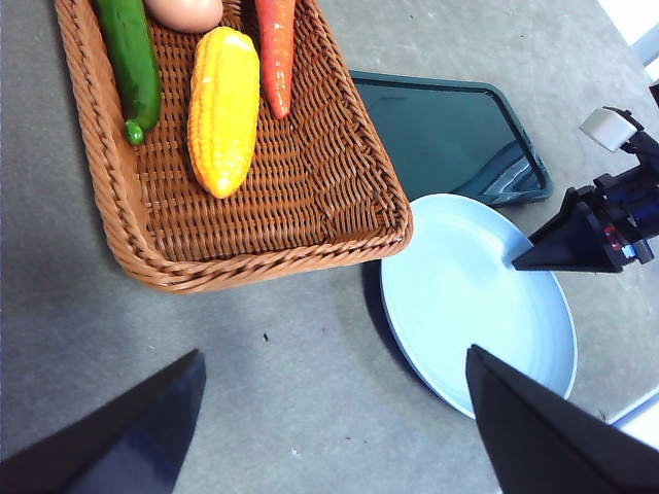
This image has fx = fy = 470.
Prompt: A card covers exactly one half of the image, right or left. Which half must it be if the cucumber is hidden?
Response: left

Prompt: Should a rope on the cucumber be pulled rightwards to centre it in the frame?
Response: yes

